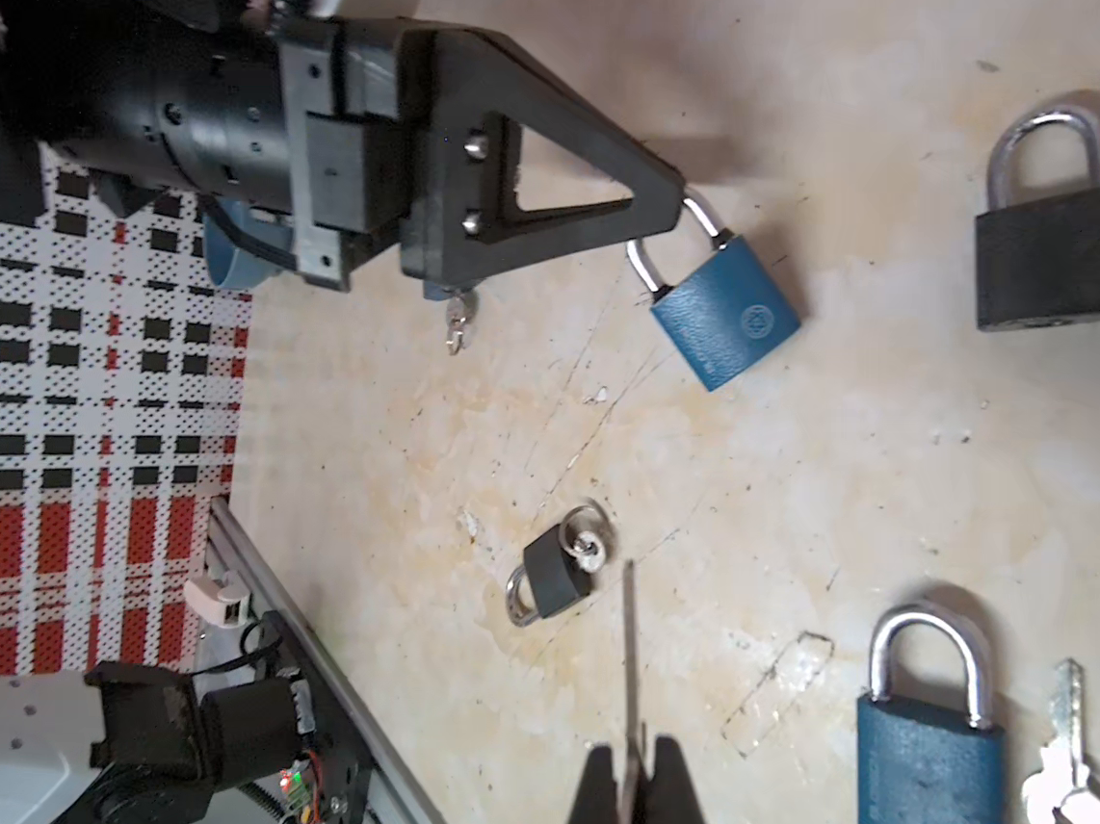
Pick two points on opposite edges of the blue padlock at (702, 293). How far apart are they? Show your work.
Real span ~ 3.7 cm
Edges: (660, 324), (756, 254)
Apparent span = sqrt((756 - 660)**2 + (324 - 254)**2) = 119 px
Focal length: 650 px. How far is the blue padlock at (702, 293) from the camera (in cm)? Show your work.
Depth = focal length * real span / apparent span = 650 * 3.7 / 119 = 20.2 cm
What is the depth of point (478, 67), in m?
0.178
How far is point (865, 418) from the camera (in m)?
0.197
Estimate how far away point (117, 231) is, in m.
0.588
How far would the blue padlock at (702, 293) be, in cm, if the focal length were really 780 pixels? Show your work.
Depth = focal length * real span / apparent span = 780 * 3.7 / 119 = 24.3 cm
